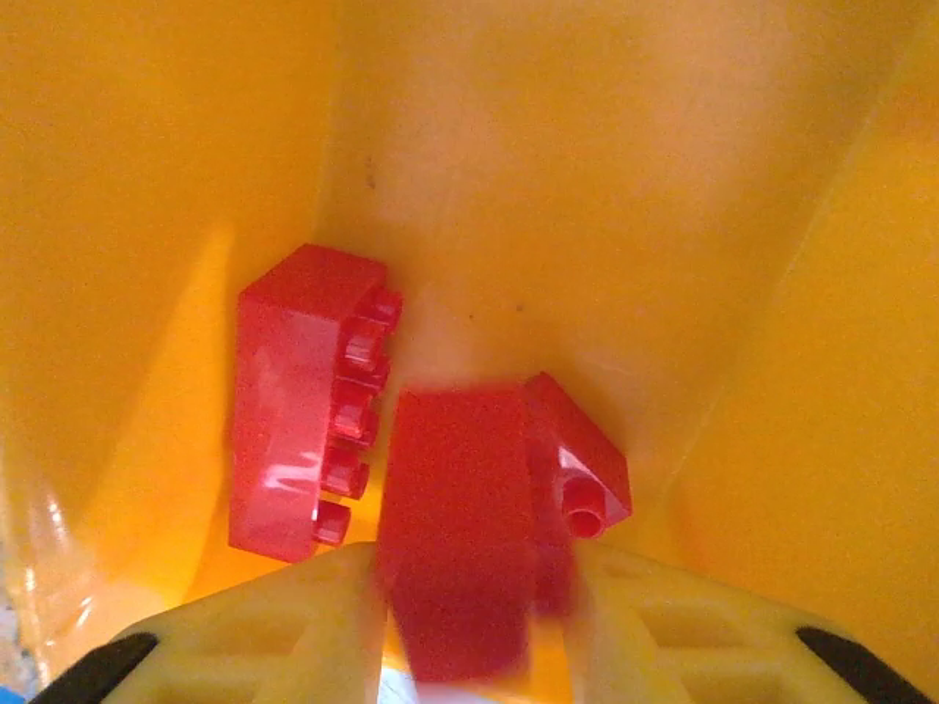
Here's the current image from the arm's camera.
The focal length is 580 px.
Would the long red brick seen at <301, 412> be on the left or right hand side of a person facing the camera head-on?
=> right
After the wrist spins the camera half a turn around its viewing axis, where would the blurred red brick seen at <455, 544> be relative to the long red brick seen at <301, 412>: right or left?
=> left
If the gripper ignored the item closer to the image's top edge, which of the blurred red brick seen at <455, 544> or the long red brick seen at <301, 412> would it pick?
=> the blurred red brick
